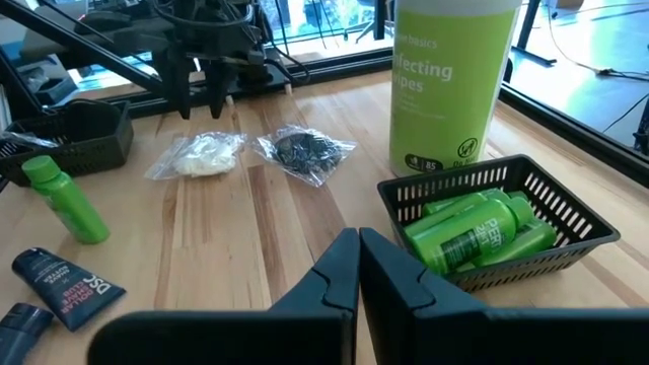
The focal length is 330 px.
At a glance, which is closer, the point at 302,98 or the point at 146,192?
the point at 146,192

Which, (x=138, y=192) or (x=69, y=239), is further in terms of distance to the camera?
(x=138, y=192)

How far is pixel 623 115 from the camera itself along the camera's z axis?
1.959m

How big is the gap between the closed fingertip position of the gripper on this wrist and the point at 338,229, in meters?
0.227

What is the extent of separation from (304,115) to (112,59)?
308 mm

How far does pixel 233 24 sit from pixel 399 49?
19.4 centimetres

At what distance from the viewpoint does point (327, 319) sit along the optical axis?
34 mm

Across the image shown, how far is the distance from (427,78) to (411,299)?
268 mm

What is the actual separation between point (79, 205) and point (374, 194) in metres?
0.298

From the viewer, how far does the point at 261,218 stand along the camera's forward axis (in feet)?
1.158

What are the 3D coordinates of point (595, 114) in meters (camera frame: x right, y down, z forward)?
(1.633, -0.420, 2.004)

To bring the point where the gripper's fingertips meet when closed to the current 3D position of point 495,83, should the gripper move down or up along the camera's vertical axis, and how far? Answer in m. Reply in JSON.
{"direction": "up", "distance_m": 0.107}

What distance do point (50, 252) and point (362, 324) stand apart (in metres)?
0.299

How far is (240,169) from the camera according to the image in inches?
16.70

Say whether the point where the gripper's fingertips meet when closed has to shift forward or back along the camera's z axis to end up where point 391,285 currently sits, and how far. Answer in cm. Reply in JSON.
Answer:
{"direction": "back", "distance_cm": 4.2}

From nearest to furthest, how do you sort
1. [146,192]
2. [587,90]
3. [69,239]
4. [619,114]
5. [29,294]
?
[29,294] < [69,239] < [146,192] < [619,114] < [587,90]

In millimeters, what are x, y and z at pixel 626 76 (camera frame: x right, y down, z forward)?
(2136, -764, 2353)

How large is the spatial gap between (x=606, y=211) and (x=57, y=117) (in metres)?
0.695

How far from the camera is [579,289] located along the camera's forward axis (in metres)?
0.266

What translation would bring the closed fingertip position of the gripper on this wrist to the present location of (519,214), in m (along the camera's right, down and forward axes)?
(0.137, 0.007, 0.146)

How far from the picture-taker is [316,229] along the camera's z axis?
0.336 metres

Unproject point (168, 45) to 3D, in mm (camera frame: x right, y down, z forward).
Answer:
(-182, -154, 366)

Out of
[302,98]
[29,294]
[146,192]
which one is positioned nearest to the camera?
[29,294]

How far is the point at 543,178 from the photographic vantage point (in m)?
0.301

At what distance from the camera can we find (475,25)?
254mm

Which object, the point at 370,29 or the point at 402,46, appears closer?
the point at 402,46

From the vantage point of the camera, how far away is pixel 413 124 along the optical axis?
0.329 metres
